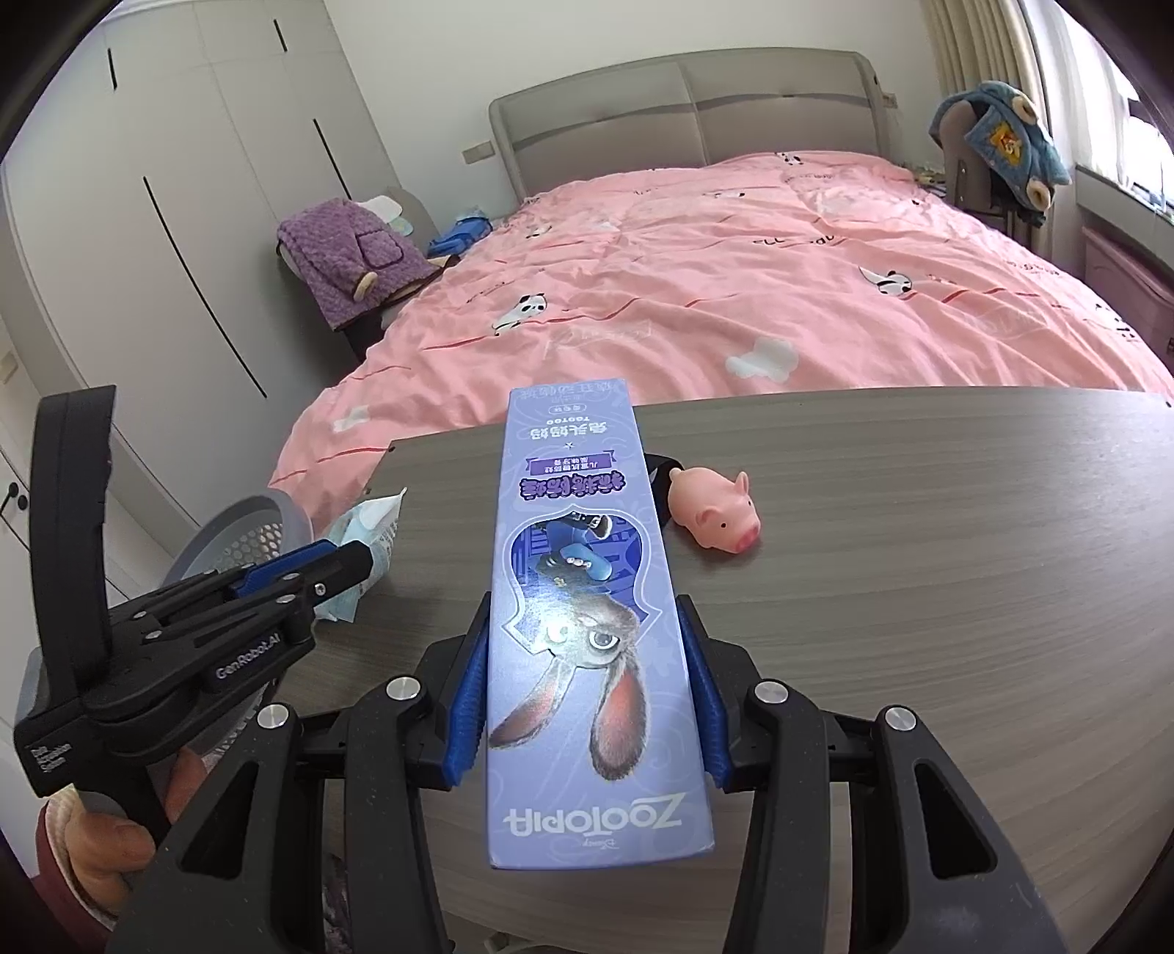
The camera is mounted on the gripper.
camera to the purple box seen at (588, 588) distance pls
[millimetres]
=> The purple box seen at (588, 588) sits about 103 mm away.
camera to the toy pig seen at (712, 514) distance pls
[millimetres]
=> The toy pig seen at (712, 514) sits about 198 mm away.
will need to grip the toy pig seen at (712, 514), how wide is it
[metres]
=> 0.04 m or so.
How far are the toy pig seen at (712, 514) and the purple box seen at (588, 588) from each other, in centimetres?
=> roughly 11 cm
